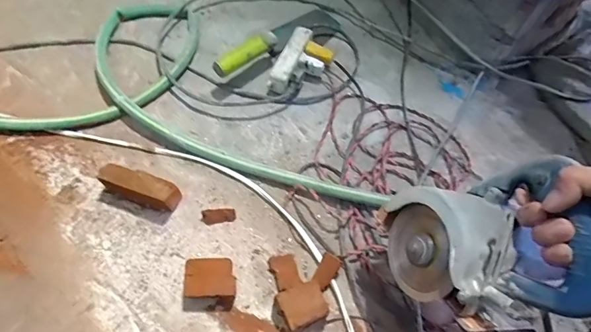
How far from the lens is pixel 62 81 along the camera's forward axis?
0.67 m

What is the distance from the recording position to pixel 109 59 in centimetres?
70.0

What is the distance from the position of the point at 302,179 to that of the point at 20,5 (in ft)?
2.03

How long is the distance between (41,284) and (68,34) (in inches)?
16.86

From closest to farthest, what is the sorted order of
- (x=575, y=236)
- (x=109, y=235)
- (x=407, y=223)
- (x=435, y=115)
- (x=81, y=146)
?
(x=575, y=236) → (x=407, y=223) → (x=109, y=235) → (x=81, y=146) → (x=435, y=115)

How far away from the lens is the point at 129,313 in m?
0.51

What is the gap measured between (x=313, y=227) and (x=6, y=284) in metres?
0.40

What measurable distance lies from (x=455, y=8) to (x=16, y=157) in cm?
74.4

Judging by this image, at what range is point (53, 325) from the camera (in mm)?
496

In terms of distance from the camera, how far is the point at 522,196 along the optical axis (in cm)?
37.3

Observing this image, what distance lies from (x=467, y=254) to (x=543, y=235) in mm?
62

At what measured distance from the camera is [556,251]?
332 millimetres

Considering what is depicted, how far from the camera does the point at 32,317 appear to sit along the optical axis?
50.0 cm

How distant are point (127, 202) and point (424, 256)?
414mm

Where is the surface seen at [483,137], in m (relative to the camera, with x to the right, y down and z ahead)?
(0.312, -0.048, 0.671)

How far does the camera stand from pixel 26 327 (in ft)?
1.62

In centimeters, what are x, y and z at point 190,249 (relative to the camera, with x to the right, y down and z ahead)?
(-14.5, 11.4, 55.6)

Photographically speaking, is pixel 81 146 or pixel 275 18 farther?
pixel 275 18

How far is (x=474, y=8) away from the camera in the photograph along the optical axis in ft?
2.19

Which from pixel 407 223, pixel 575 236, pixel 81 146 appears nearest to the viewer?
pixel 575 236

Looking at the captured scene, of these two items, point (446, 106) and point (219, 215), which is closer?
point (219, 215)

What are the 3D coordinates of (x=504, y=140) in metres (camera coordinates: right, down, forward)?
(0.351, -0.043, 0.678)
